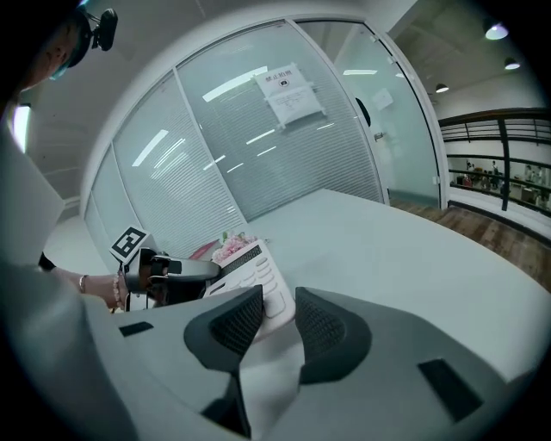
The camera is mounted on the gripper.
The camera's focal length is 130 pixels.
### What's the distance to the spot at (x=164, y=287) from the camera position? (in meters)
0.155m

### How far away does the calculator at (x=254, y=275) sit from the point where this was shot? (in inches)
6.3in

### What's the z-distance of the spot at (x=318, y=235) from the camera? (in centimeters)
34.5cm

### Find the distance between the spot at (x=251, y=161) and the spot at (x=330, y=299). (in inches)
38.1in

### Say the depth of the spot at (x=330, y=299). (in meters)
0.078m

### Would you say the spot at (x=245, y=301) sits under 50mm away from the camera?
No

